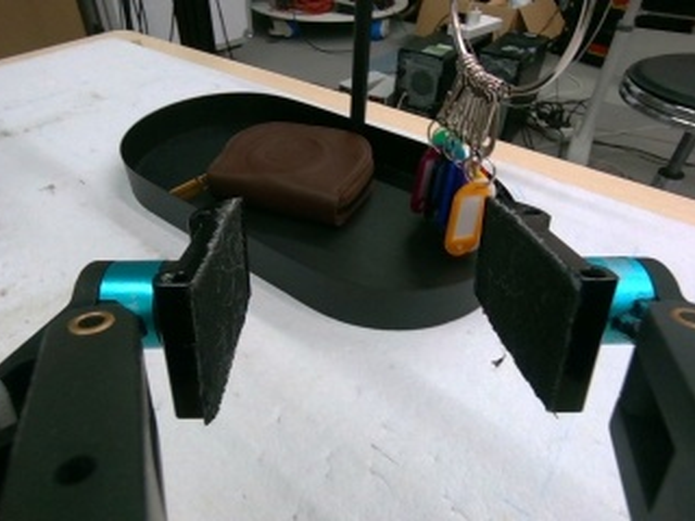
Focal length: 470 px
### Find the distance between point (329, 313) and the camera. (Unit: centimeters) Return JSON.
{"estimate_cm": 25.3}

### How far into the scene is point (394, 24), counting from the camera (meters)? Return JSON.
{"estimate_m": 2.908}

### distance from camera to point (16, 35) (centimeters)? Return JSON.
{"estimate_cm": 158.2}

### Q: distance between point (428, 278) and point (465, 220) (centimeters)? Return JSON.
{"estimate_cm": 4.0}

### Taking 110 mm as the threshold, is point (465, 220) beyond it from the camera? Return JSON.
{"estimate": true}

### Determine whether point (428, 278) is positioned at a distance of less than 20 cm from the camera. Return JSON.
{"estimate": false}

